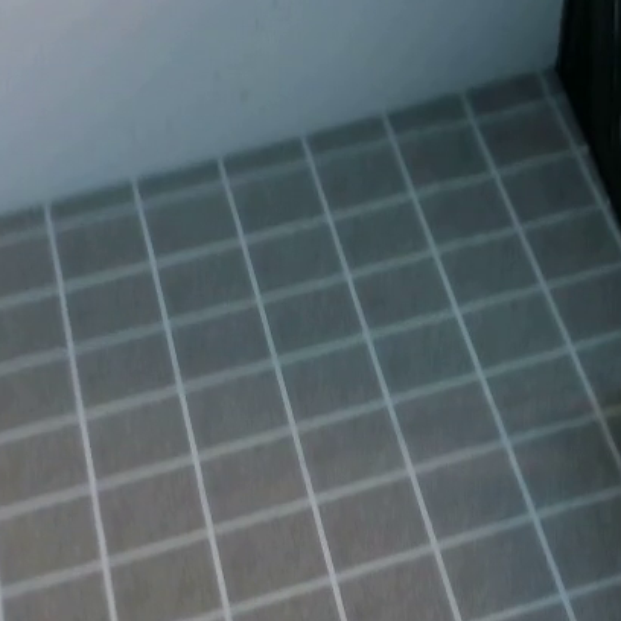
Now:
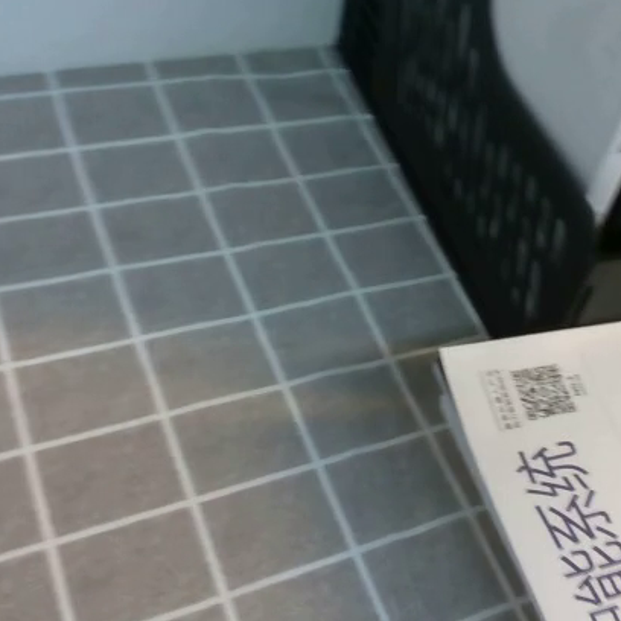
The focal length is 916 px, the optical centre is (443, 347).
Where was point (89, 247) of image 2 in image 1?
[347, 314]
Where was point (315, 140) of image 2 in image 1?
[534, 184]
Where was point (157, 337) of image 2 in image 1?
[403, 399]
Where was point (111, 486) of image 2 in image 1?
[375, 533]
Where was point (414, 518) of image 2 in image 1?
[613, 567]
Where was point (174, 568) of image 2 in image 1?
[423, 605]
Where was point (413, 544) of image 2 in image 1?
[611, 591]
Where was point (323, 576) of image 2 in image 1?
[537, 617]
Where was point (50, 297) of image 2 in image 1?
[322, 363]
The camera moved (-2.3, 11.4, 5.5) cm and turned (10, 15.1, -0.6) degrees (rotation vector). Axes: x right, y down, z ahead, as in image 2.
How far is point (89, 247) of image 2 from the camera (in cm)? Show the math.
In image 1: (347, 314)
Lens distortion: small
With the camera's turn undone = (347, 314) rotated by (-10, -15.1, 0.6) degrees = (87, 476)
Parallax in y = 476 - 247 = 229 px
Pixels from centre = 476 - 347 = 129 px
Depth = (focal length * move down - pixels from centre * move ahead) / parallax = (916 * 11.4 - 129 * 5.5) / 229 = (10442.4 - 709.5) / 229 = 9732.9 / 229 = 42.5 cm
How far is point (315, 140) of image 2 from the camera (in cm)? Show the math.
In image 1: (534, 184)
Lens distortion: small
With the camera's turn undone = (534, 184) rotated by (-10, -15.1, 0.6) degrees = (292, 345)
Parallax in y = 345 - 140 = 205 px
Pixels from centre = 345 - 347 = -2 px
Depth = (focal length * move down - pixels from centre * move ahead) / parallax = (916 * 11.4 - (-2) * 5.5) / 205 = (10442.4 - (-11)) / 205 = 10453.4 / 205 = 51.0 cm
